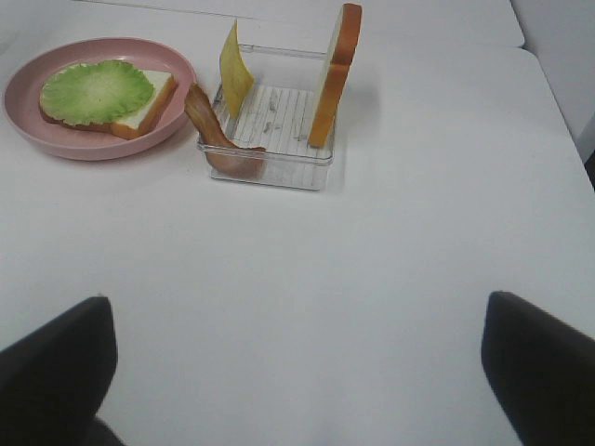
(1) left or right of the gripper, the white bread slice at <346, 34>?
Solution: right
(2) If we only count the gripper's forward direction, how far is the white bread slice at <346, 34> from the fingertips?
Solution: 34.5 centimeters
